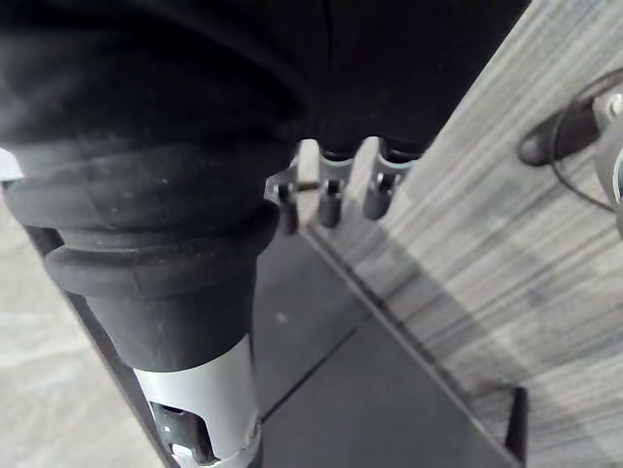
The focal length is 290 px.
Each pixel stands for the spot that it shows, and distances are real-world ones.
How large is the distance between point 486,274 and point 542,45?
0.377 metres

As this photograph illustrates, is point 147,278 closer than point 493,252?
Yes

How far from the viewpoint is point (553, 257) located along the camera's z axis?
49.7 cm

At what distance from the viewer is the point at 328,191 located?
166 millimetres

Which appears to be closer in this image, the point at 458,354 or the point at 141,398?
the point at 141,398

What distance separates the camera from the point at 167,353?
0.061 metres

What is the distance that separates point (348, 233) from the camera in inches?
28.29

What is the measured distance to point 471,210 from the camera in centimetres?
54.6

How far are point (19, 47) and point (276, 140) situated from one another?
0.041 metres

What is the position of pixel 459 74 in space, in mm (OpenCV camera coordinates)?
(41, -45, 78)

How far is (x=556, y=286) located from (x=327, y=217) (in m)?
0.541

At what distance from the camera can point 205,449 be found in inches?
2.88

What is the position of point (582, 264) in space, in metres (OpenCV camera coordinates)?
(0.456, 0.032, 0.476)

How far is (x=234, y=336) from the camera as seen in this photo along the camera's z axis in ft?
0.229

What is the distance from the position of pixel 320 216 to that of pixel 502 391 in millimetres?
681

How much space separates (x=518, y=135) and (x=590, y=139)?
0.297 feet

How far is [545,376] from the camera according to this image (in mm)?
564

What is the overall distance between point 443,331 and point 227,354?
0.695 m

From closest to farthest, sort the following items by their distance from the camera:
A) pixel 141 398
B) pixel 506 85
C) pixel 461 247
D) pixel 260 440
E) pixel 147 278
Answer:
1. pixel 147 278
2. pixel 260 440
3. pixel 141 398
4. pixel 506 85
5. pixel 461 247

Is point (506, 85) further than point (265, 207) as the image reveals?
Yes

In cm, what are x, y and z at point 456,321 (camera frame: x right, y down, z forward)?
(32.9, 16.4, 63.4)

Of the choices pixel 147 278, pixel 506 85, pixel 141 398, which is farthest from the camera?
pixel 506 85

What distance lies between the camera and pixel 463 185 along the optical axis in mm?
540
